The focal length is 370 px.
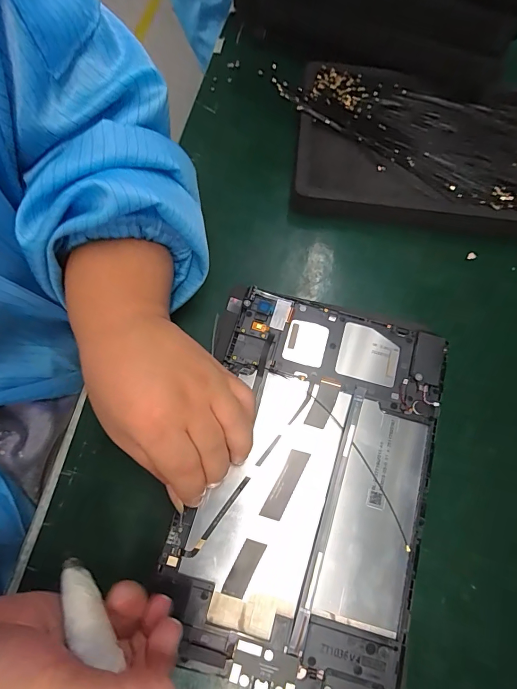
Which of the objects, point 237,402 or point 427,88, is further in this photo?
point 427,88

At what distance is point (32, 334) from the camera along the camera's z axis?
24.6 cm

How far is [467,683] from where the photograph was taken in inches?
7.98

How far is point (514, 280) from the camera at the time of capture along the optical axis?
0.327 metres

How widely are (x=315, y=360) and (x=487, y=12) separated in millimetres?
309

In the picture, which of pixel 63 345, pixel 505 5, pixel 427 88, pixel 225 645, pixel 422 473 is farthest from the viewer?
pixel 427 88

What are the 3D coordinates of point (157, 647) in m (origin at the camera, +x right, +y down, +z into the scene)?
(-0.045, 0.135, 0.146)

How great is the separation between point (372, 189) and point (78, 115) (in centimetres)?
23.1

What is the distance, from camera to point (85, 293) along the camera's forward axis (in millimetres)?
208

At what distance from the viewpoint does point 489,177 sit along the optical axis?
35.6 cm

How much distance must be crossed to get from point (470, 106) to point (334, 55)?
0.134 metres

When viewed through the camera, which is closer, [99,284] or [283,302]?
[99,284]

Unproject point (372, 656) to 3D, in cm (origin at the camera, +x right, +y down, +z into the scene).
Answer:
(6.3, 17.6, 18.6)

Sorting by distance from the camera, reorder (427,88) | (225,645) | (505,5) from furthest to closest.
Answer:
1. (427,88)
2. (505,5)
3. (225,645)

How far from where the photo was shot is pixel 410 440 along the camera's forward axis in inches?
9.54

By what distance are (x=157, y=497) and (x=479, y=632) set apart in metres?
0.227

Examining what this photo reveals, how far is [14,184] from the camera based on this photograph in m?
0.217

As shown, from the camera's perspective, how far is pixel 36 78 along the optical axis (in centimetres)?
19.5

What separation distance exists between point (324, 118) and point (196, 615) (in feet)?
1.320

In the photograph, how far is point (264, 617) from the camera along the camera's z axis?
0.195 metres

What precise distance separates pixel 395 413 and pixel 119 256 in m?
0.198

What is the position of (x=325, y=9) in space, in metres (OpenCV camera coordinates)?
(0.057, -0.284, 0.375)

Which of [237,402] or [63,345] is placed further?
[63,345]
